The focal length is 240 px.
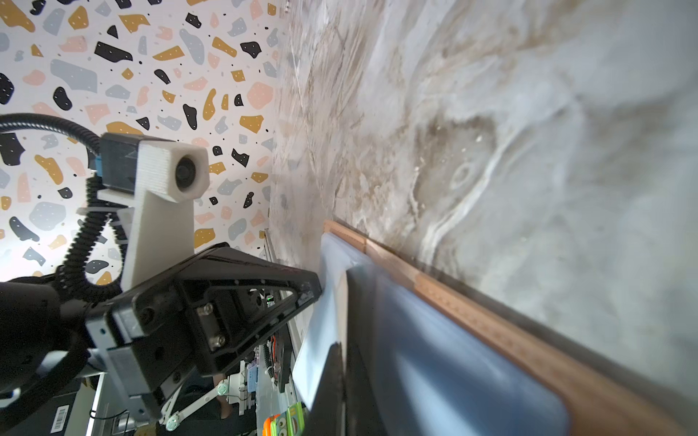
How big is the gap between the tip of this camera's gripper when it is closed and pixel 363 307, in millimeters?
26

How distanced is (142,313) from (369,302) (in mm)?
113

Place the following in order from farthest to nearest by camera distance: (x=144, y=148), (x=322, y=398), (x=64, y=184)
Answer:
(x=64, y=184)
(x=144, y=148)
(x=322, y=398)

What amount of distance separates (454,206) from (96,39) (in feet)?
2.374

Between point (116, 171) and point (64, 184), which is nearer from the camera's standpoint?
point (116, 171)

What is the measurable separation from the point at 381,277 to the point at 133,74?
2.198 ft

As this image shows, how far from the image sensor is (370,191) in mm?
126

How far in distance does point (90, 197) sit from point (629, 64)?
234 mm

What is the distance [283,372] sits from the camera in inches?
11.88

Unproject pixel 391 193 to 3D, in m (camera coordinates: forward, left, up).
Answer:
(0.108, -0.021, 0.009)

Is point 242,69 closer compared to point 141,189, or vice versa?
point 141,189

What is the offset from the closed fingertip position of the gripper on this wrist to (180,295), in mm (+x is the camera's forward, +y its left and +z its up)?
(47, 94, 8)

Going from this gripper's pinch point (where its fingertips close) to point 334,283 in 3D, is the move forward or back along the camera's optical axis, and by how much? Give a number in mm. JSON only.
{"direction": "forward", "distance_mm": 54}

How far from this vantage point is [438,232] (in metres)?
0.082

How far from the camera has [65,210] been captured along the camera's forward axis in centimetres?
51.5

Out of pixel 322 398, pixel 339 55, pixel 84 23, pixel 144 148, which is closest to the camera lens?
pixel 322 398

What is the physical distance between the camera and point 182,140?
555 millimetres

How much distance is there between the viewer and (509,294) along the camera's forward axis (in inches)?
2.34

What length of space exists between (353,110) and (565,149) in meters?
0.117

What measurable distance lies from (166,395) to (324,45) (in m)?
0.251

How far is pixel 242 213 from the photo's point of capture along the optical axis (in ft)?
2.083

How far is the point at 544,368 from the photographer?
51mm

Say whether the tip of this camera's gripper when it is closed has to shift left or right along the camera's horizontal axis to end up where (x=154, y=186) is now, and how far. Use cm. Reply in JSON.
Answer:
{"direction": "left", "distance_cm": 10.4}

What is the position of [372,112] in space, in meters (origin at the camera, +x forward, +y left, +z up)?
(0.127, -0.014, 0.050)

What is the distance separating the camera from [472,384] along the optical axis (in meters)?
0.065

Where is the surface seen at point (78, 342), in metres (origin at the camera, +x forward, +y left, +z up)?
(0.149, 0.163, -0.072)
